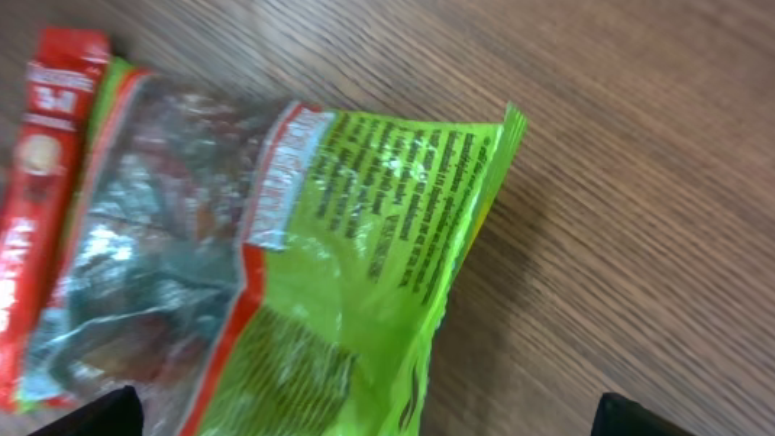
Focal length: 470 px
How much should the claw move across and up or down to aim at the snack bag at x=341, y=258? (in centimetres) Format: JSON Use signs: + is left and down.
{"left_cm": 0.7, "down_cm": -1.4}
How far should the end effector advance along its axis to be level with the snack bag at x=341, y=258? (in centimetres) Format: JSON
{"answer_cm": 4.3}
